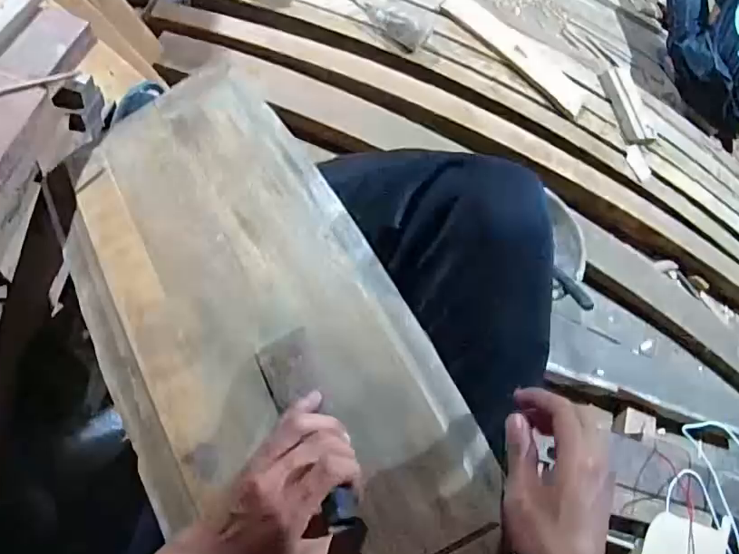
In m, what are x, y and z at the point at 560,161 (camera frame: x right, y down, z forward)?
(0.551, -0.328, 1.490)

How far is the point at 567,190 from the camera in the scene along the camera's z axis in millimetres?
1495

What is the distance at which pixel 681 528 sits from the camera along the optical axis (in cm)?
69.3

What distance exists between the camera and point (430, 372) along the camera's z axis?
42.5cm

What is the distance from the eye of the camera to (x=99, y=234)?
53.8 centimetres

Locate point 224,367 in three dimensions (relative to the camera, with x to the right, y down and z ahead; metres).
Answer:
(-0.122, 0.076, 0.454)

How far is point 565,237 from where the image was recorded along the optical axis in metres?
1.350

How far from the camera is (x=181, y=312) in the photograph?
1.578ft

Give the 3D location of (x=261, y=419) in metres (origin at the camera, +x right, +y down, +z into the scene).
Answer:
(-0.085, 0.114, 0.430)

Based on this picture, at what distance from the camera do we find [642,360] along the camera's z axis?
5.334 feet

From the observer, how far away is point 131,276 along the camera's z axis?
50.6 cm

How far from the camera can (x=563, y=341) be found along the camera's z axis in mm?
1432

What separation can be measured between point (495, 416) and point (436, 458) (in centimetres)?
5.7
